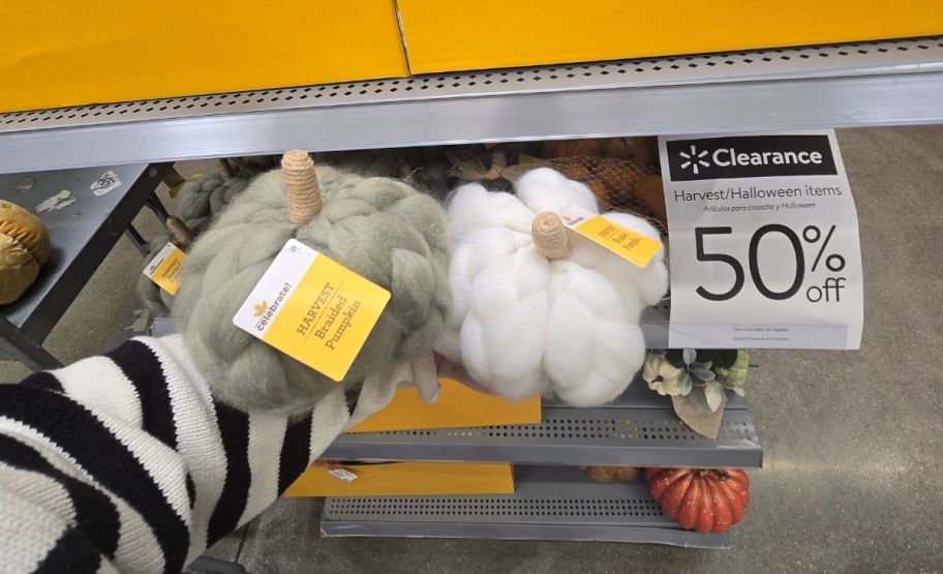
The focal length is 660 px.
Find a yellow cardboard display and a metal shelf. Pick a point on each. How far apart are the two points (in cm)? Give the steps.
Yellow cardboard display: at (407, 481), depth: about 118.3 cm
Metal shelf: at (577, 439), depth: about 94.8 cm
Gap in the image plane: about 29.6 cm
Depth gap = 118.3 - 94.8 = 23.5 cm
Straight-line distance = sqrt(gap in the image plane^2 + depth gap^2) = sqrt(29.6^2 + 23.5^2) = 37.8 cm
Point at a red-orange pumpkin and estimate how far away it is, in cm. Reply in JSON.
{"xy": [701, 496], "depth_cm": 108.5}
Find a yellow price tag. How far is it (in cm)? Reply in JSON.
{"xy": [313, 309], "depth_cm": 53.6}
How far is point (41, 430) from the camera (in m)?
0.502
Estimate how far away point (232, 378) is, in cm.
54.9
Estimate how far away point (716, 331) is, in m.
0.689
